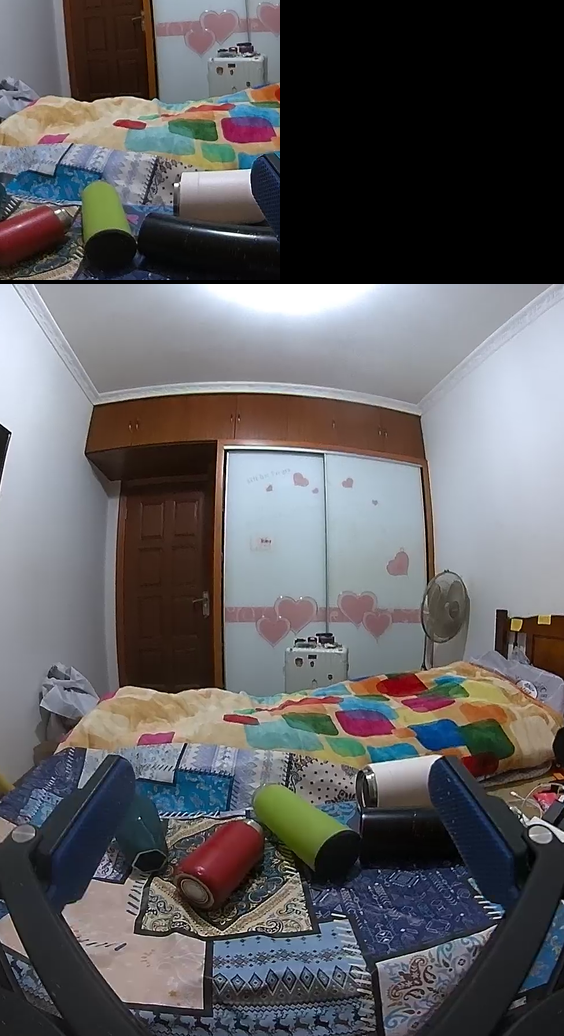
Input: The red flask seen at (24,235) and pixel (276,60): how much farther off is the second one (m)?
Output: Pixel (276,60) is farther by 1.72 m.
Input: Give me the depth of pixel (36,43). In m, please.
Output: Approximately 2.55 m.
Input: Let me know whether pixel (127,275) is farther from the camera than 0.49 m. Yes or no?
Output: No
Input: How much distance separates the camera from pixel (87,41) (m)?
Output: 2.93 m from the camera.
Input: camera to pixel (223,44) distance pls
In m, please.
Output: I'd say 2.18 m.
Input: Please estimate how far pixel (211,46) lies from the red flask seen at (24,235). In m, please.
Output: Straight line: 2.07 m.
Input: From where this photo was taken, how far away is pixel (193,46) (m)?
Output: Depth: 2.23 m.
